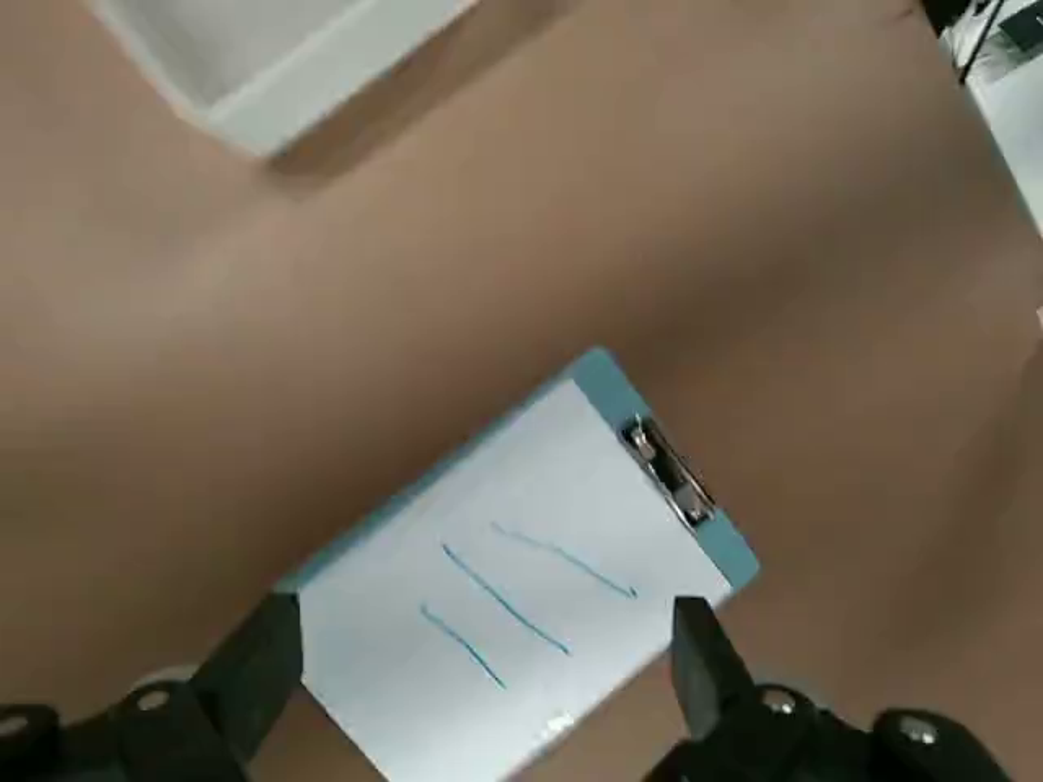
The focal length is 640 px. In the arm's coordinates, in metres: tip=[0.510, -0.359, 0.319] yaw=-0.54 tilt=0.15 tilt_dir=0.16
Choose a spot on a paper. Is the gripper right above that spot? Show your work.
Paper: pixel (507, 603)
Where the gripper would land: (470, 456)
Error right in the image ~ 0.027 m
Error up in the image ~ -0.112 m
Image right, in the arm's axes = (cos(yaw), sin(yaw)) = (cos(-0.54), sin(-0.54)) = (0.858, -0.514)
Image up, in the arm's axes = (-sin(yaw), cos(yaw)) = (0.514, 0.858)
Move = error right * image right + error up * image up = 0.027 * (0.858, -0.514) + (-0.112) * (0.514, 0.858) = (-0.034, -0.110) m
Target = tip + move = (0.510, -0.359) + (-0.034, -0.110) = (0.476, -0.469) m
Length of the move = sqrt((-0.034)**2 + (-0.110)**2) = 0.115 m
Lined up (within 0.02 m)? 0.115 >= 0.02, so no
